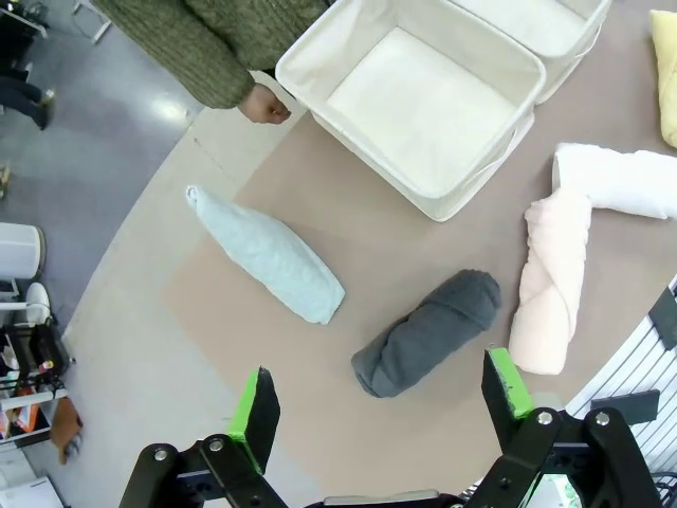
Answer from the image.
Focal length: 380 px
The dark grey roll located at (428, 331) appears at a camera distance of 17.6 in.
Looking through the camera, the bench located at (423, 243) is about 20.6 in away.
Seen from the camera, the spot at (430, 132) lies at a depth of 20.5 in.
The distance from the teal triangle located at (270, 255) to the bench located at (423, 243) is 8.3 in.
